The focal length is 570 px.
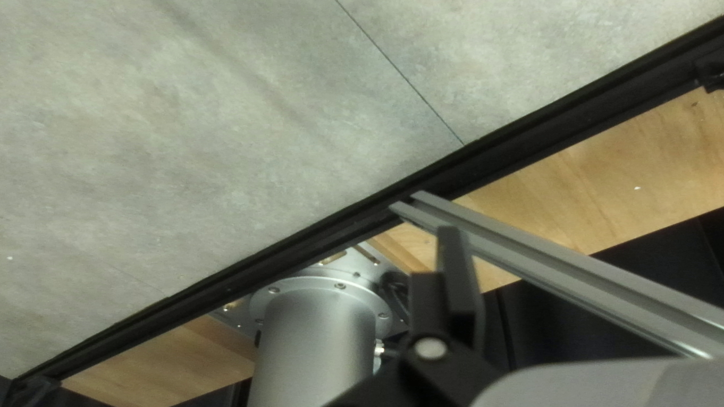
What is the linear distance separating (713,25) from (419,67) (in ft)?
0.462

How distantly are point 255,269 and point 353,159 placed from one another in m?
0.129

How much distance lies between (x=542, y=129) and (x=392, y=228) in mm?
114

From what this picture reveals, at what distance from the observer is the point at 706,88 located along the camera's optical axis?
0.274 metres

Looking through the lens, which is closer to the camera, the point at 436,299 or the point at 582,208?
the point at 436,299

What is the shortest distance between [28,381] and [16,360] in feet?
0.084

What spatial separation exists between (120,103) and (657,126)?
30.8 centimetres

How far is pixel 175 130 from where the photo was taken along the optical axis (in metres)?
0.351

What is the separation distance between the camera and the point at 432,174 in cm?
34.7

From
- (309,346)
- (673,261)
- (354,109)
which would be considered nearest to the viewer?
(354,109)

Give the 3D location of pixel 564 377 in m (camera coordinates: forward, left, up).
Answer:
(0.080, -0.029, -0.025)

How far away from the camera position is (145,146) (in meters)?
0.362

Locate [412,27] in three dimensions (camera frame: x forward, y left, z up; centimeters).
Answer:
(28.9, -2.5, 8.7)

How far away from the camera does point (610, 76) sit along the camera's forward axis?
0.976 ft

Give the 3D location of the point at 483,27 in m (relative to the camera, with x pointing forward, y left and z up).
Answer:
(0.285, -0.060, 0.086)

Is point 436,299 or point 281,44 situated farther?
point 281,44

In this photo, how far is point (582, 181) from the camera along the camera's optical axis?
362mm

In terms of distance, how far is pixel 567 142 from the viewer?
312 millimetres

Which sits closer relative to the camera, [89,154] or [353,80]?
[353,80]

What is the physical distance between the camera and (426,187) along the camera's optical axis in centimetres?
34.8

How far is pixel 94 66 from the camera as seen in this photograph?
32.1cm

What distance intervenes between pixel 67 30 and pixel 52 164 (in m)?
0.109

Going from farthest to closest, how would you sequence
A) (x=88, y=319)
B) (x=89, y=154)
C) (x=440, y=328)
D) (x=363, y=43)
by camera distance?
1. (x=88, y=319)
2. (x=89, y=154)
3. (x=363, y=43)
4. (x=440, y=328)
